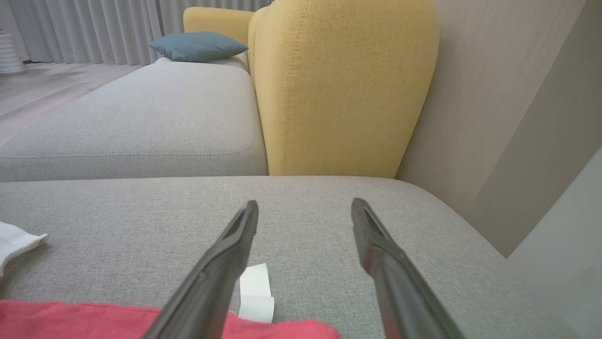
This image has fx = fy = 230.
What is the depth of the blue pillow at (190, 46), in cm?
139.6
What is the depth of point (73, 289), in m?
0.178
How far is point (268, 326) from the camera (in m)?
0.167
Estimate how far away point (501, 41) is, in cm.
33.6
